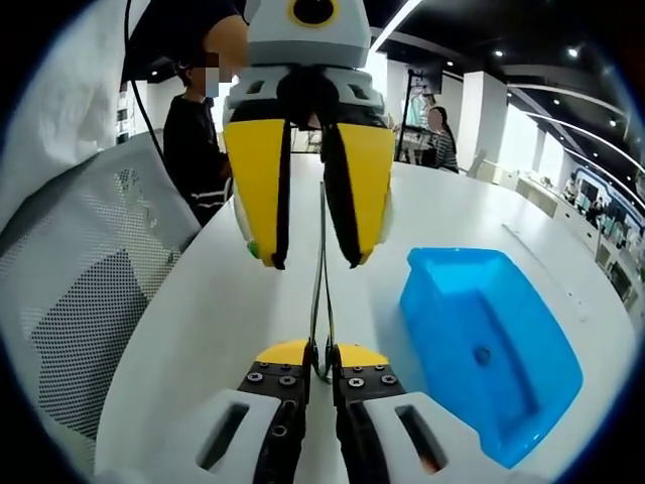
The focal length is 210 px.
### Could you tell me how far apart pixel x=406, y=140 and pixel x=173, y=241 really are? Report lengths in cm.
Pixel x=406, y=140 and pixel x=173, y=241 sit about 221.4 cm from each other.

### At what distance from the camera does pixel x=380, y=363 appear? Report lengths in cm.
The camera is separated from pixel x=380, y=363 by 8.4 cm.

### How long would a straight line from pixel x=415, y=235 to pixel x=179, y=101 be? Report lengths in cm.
Pixel x=179, y=101 lies at a distance from pixel x=415, y=235 of about 86.8 cm.

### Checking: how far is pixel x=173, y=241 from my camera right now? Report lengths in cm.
Pixel x=173, y=241 sits 22.4 cm from the camera.

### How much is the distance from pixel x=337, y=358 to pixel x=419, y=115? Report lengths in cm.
Pixel x=337, y=358 and pixel x=419, y=115 are 214.0 cm apart.

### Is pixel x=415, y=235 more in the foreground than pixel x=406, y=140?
yes

